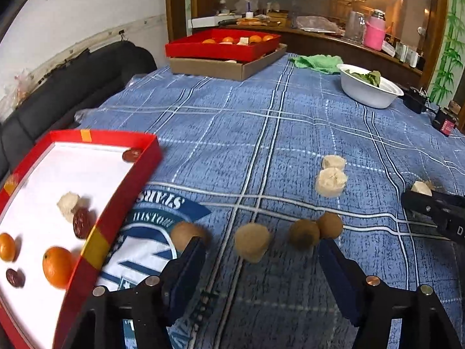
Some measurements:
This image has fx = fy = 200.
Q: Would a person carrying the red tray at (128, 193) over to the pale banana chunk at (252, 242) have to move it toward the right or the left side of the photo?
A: right
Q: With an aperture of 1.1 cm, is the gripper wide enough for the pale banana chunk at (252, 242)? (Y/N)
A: N
